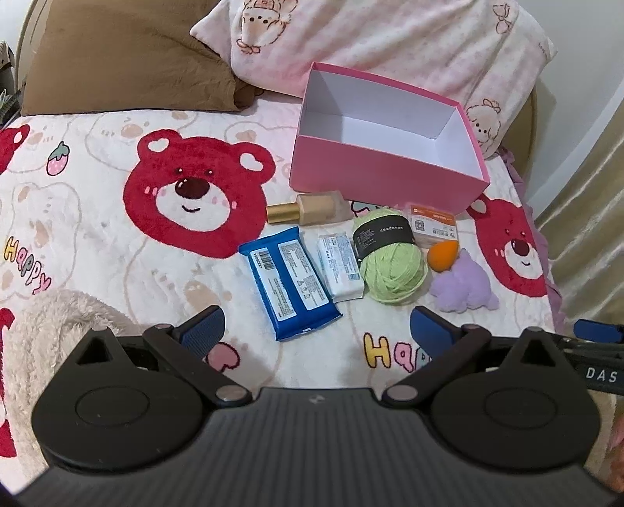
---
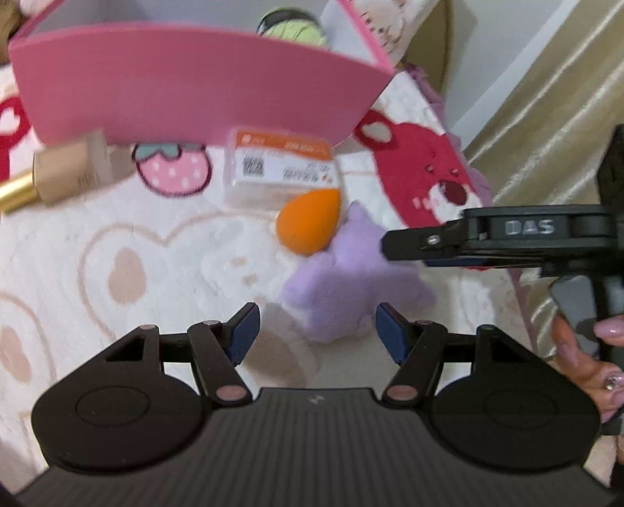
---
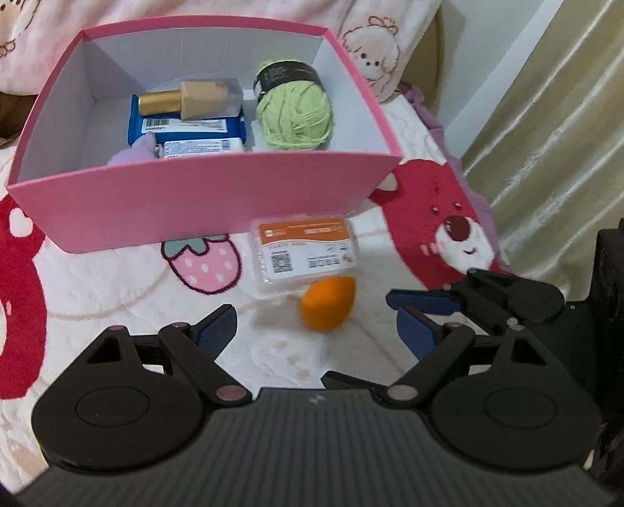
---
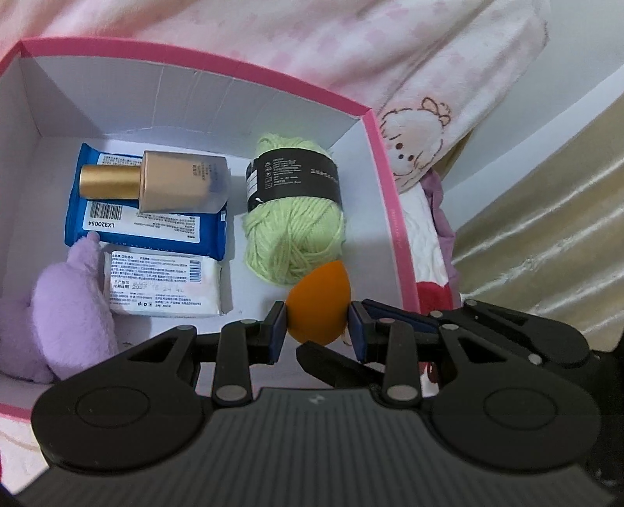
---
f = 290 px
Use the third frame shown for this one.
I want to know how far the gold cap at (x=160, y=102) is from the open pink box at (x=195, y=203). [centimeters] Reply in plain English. The actual distance between the gold cap at (x=160, y=102) and the open pink box at (x=195, y=203) is close to 14.0cm.
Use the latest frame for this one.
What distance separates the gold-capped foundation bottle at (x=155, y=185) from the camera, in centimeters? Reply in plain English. The photo places the gold-capped foundation bottle at (x=155, y=185) at a depth of 16.9cm.
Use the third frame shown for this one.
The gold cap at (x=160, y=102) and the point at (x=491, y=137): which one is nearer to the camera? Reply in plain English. In the depth comparison of the gold cap at (x=160, y=102) and the point at (x=491, y=137), the closer one is the gold cap at (x=160, y=102).
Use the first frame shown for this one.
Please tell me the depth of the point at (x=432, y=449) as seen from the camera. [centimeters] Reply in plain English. The camera's distance to the point at (x=432, y=449) comes out to 4.3cm.
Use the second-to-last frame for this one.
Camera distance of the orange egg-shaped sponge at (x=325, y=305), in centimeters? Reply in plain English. In camera coordinates, the orange egg-shaped sponge at (x=325, y=305) has a depth of 23.2cm.
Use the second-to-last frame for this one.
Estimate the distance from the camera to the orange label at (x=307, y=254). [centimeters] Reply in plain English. The orange label at (x=307, y=254) is at a depth of 24.1cm.
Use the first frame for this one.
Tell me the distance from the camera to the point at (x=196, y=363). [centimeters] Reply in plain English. From the lens, the point at (x=196, y=363) is about 7.4cm away.
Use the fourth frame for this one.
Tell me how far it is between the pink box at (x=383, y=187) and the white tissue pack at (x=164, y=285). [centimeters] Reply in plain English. The direct distance between the pink box at (x=383, y=187) and the white tissue pack at (x=164, y=285) works out to 16.9cm.
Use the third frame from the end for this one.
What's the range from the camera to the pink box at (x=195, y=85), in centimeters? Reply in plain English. The range from the camera to the pink box at (x=195, y=85) is 16.0cm.
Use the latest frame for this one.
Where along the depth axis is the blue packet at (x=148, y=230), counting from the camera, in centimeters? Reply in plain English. The blue packet at (x=148, y=230) has a depth from the camera of 17.8cm.
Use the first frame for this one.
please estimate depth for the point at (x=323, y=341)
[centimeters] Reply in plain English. Seen from the camera, the point at (x=323, y=341) lies at a depth of 34.8cm.
